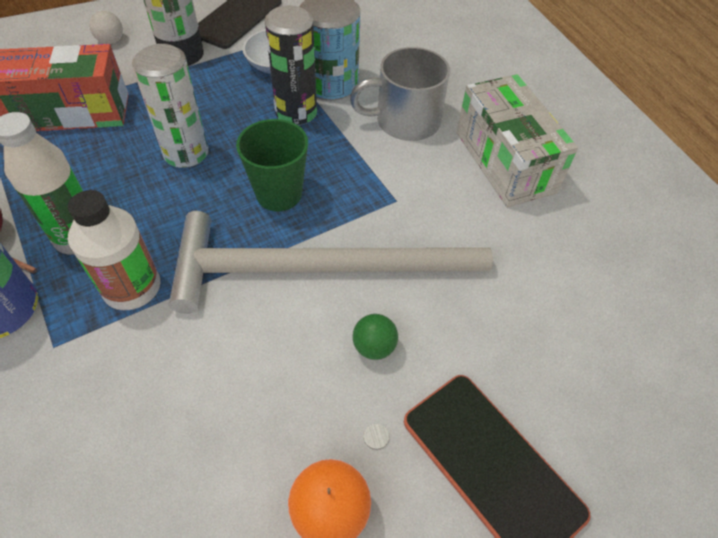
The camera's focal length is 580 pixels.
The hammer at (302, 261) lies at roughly 22.9 in from the camera.
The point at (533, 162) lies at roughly 23.9 in from the camera.
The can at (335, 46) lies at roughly 27.2 in from the camera.
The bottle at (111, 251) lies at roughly 19.7 in from the camera.
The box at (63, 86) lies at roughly 26.2 in from the camera.
